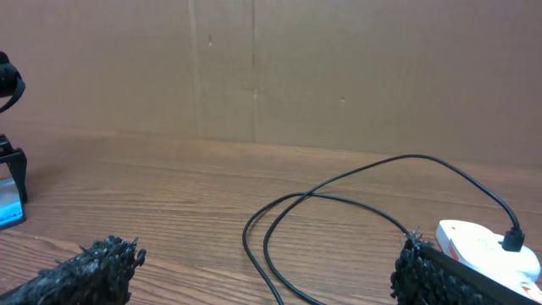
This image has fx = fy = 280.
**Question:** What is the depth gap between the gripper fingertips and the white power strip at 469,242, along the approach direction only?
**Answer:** 15.2 cm

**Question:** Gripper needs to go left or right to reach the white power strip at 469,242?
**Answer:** right

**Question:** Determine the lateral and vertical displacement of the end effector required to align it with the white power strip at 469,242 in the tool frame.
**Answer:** right: 21.2 cm; down: 13.6 cm

